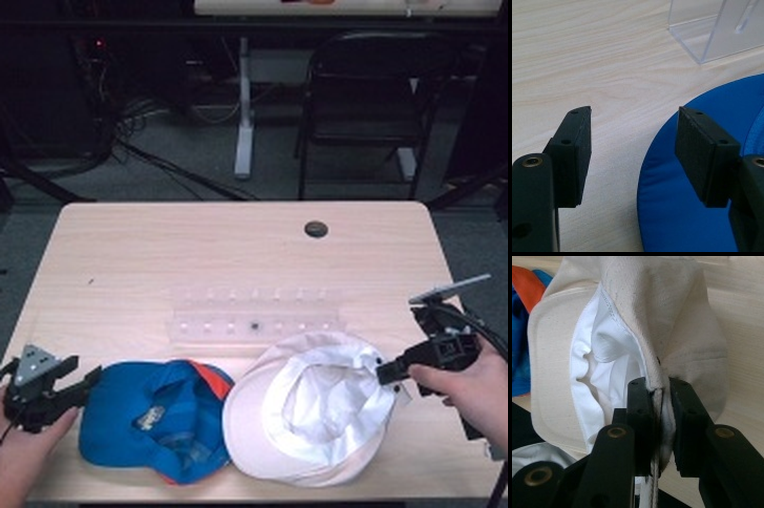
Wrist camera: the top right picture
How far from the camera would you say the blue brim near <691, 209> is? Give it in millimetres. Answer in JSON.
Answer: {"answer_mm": 132}
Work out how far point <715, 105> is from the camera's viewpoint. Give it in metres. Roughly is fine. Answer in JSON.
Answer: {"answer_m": 0.14}
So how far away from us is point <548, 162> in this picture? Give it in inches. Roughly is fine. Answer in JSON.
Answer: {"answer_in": 3}
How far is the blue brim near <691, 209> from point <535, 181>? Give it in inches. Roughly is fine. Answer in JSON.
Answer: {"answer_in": 4}
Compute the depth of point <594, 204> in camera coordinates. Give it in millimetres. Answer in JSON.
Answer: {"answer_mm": 143}
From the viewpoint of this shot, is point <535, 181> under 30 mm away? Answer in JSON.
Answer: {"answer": false}
